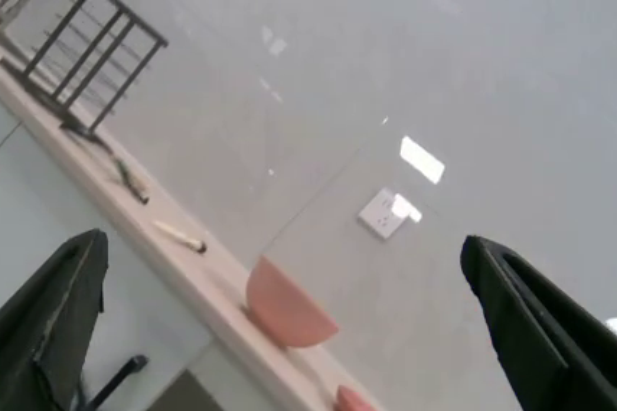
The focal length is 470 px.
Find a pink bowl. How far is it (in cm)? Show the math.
Position in the image: (289, 316)
Edge pixels: (249, 277), (317, 344)
Apparent size = sqrt((317 - 249)**2 + (344 - 277)**2) = 95 px
Actual size ~ 12.3 cm
Depth = focal length * actual size / apparent size = 470 * 12.3 / 95 = 60.9 cm
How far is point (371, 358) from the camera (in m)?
1.017
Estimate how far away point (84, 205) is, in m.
0.560
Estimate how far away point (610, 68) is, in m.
0.993
